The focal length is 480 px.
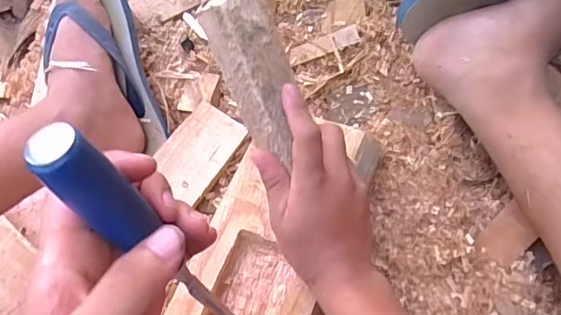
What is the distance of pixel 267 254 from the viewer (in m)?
0.435

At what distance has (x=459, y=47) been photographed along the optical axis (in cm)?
43.5

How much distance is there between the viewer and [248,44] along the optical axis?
1.118ft

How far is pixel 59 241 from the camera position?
201 mm

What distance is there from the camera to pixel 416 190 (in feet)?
1.527

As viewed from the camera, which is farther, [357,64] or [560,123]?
[357,64]

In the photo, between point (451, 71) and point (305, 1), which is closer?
point (451, 71)

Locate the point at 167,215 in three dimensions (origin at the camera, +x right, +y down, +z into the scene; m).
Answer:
(-0.056, 0.029, 0.238)

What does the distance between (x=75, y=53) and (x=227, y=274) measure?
26.7 cm

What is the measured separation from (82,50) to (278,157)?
25.3 cm

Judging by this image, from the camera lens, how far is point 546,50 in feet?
1.359

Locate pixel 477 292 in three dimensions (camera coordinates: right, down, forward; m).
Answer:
(0.172, 0.118, 0.419)

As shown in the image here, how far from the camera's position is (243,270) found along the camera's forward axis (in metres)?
0.432

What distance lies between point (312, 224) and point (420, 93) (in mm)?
231

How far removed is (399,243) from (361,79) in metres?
0.185

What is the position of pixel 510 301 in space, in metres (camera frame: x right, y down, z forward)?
(0.200, 0.125, 0.418)

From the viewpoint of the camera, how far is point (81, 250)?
0.672ft

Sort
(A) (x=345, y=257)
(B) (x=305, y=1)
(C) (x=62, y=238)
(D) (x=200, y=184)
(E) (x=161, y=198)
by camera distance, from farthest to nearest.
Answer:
1. (B) (x=305, y=1)
2. (D) (x=200, y=184)
3. (A) (x=345, y=257)
4. (E) (x=161, y=198)
5. (C) (x=62, y=238)

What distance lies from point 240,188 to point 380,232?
0.460 feet

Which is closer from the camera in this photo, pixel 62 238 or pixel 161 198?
pixel 62 238

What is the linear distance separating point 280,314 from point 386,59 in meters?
0.290

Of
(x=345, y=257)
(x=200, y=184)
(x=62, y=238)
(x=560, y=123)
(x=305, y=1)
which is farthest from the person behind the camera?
(x=305, y=1)

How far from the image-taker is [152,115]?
54.7 centimetres
